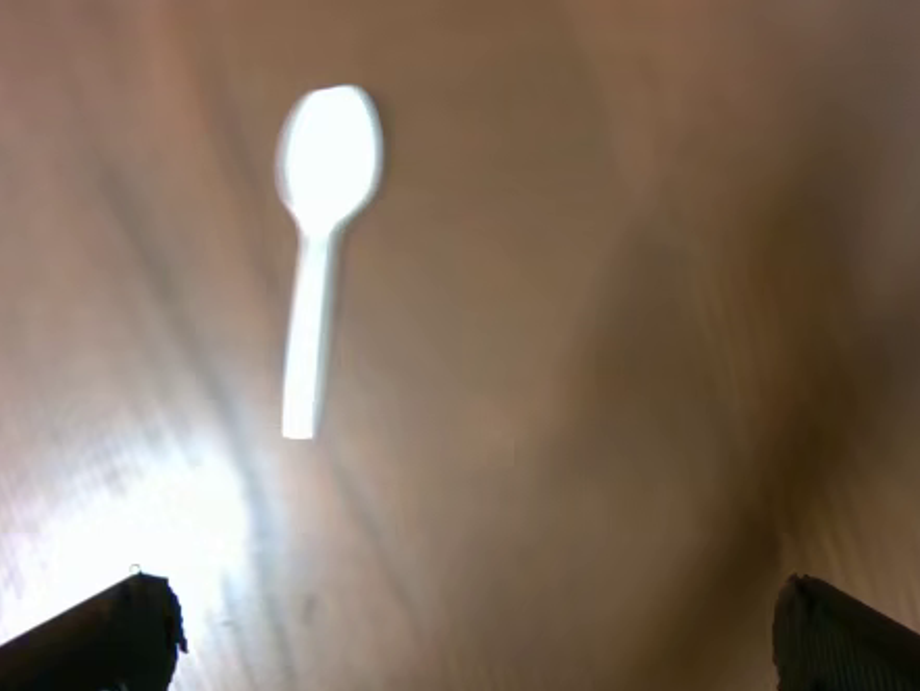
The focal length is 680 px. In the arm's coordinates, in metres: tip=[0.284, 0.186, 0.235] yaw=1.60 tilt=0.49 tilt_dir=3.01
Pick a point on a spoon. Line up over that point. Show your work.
Spoon: pixel (329, 146)
Where the gripper would land: (422, 456)
Offset right in the picture ≈ -0.049 m
Offset up in the picture ≈ 0.154 m
Picture right, in the arm's axes = (cos(yaw), sin(yaw)) = (cos(1.60), sin(1.60)) = (-0.029, 1.000)
Picture up, in the arm's axes = (-sin(yaw), cos(yaw)) = (-1.000, -0.029)
Move = offset right × picture right + offset up × picture up = -0.049 × (-0.029, 1.000) + 0.154 × (-1.000, -0.029) = (-0.153, -0.053) m
New position = tip + move = (0.284, 0.186) + (-0.153, -0.053) = (0.131, 0.133) m
Distance to move = √((-0.153)² + (-0.053)²) = 0.162 m
Lined up before moving (within 0.02 m)? 0.162 ≥ 0.02, so no
